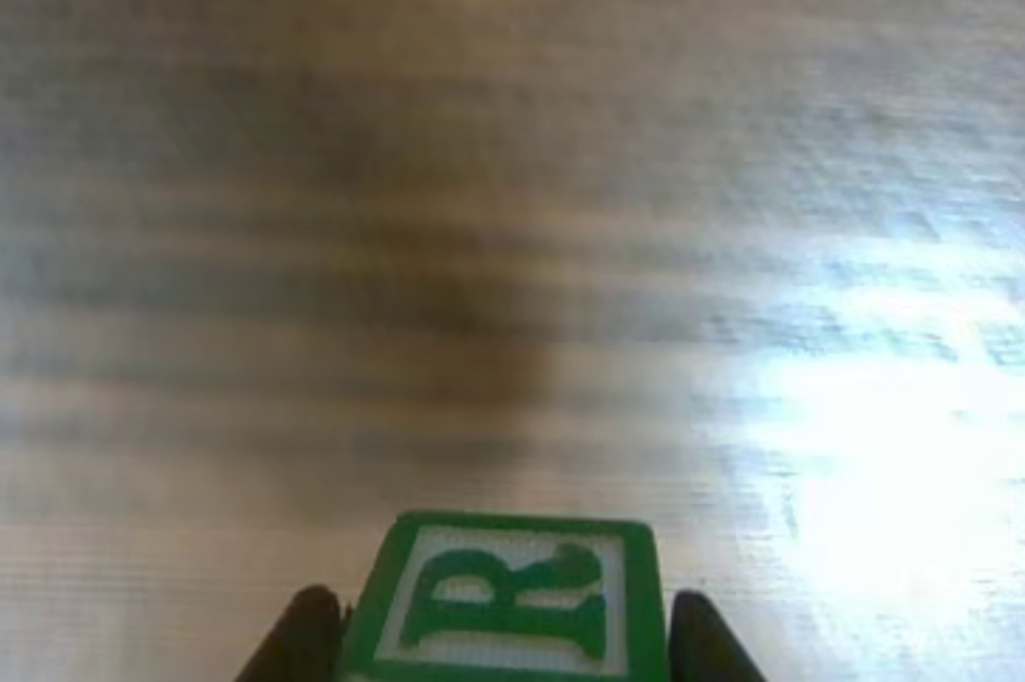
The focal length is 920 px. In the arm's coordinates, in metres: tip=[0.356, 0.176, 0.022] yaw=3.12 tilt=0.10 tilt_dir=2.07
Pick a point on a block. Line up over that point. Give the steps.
Block: pixel (508, 607)
Spot straight below the gripper: (490, 458)
Offset right in the image ≈ 0.000 m
Offset up in the image ≈ 0.012 m (as if seen from straight overhead; perspective puts the point's pixel below the landing spot)
Image right, in the arm's axes = (cos(yaw), sin(yaw)) = (cos(3.12), sin(3.12)) = (-1.000, 0.022)
Image up, in the arm's axes = (-sin(yaw), cos(yaw)) = (-0.022, -1.000)
Move = offset right × image right + offset up × image up = 0.000 × (-1.000, 0.022) + 0.012 × (-0.022, -1.000) = (0.000, -0.012) m
New position = tip + move = (0.356, 0.176) + (0.000, -0.012) = (0.356, 0.164) m
Distance to move = √(0.000² + (-0.012)²) = 0.012 m
Lined up before the move (within 0.02 m)? 0.012 < 0.02, so yes
